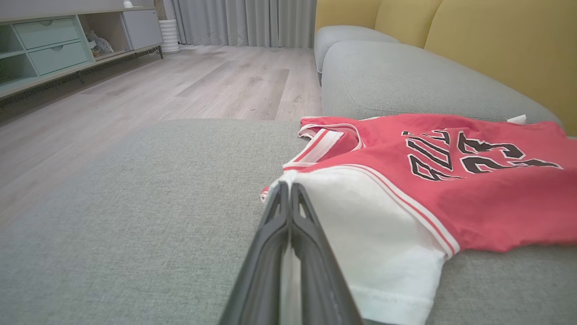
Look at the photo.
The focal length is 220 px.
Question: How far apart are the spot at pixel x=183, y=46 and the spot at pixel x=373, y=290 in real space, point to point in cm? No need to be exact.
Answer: 384

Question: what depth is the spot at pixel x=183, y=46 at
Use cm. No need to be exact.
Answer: 309

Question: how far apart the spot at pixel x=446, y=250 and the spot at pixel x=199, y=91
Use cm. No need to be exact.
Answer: 171

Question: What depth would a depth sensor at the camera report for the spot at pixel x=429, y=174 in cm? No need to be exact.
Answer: 21

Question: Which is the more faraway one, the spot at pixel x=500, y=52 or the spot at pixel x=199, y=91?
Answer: spot at pixel x=199, y=91

